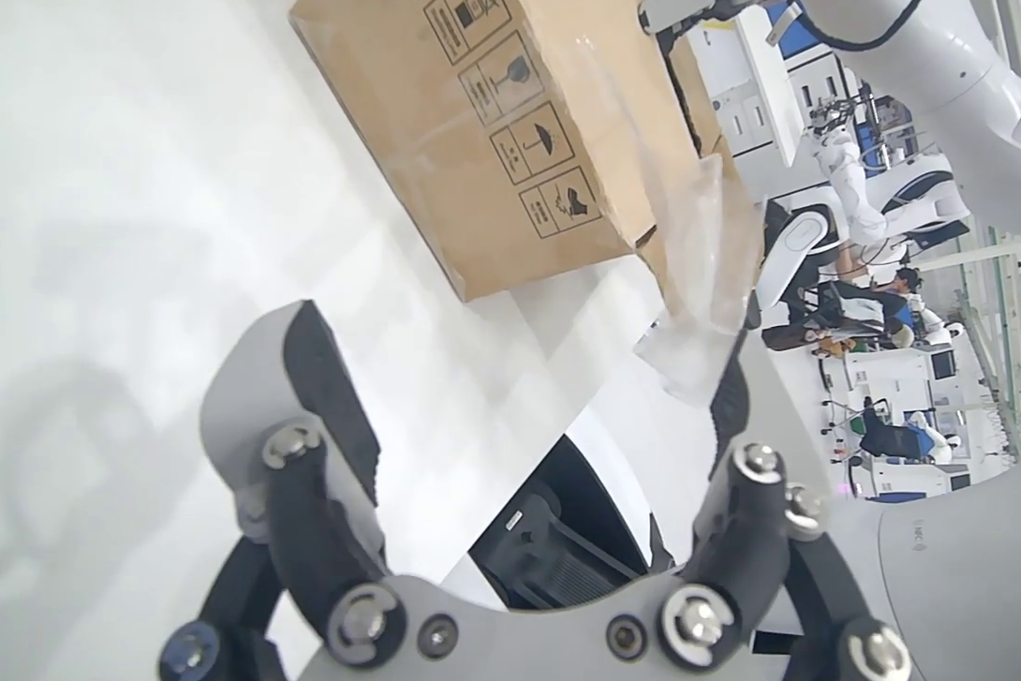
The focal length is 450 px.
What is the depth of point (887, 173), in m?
1.69
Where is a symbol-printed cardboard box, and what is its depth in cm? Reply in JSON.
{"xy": [470, 23], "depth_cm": 24.2}
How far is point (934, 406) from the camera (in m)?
4.33
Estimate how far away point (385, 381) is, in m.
0.30
